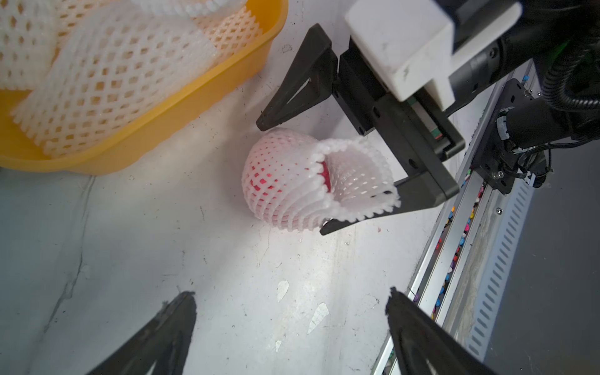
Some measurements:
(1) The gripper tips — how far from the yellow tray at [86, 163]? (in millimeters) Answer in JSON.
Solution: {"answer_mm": 147}
